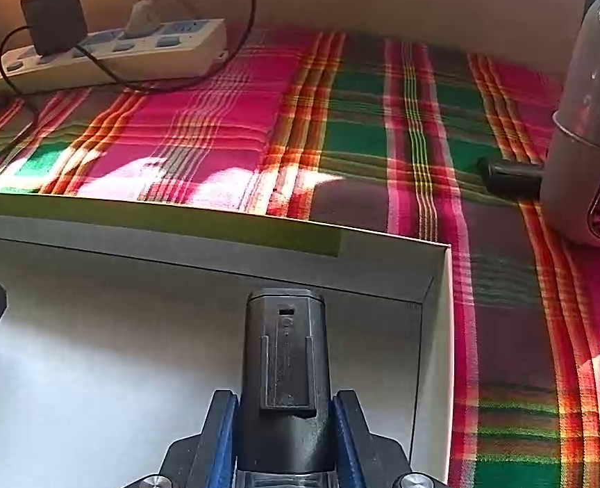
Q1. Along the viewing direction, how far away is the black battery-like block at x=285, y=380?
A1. I'd say 10.8 centimeters.

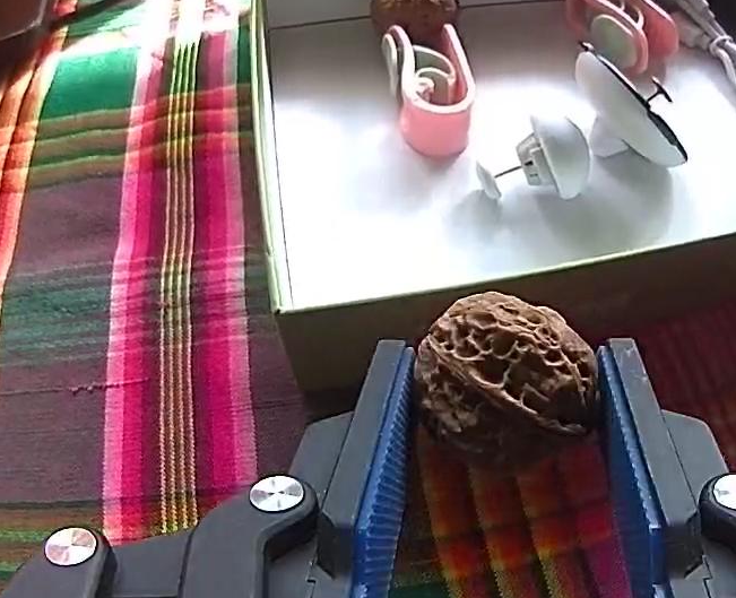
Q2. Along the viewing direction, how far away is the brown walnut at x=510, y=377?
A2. I'd say 10.6 centimeters.

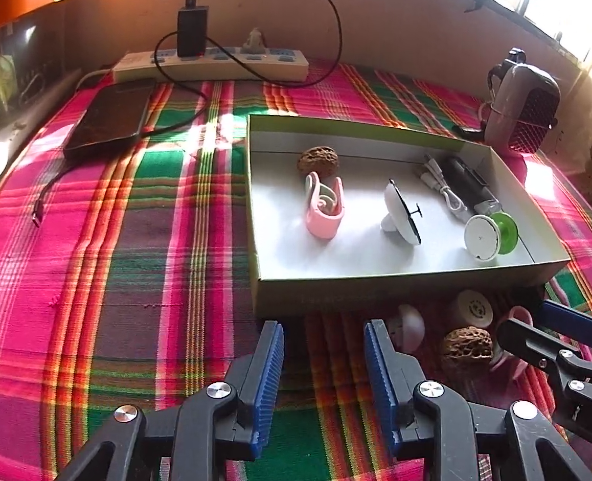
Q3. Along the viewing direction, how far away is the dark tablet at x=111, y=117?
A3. I'd say 24.6 centimeters.

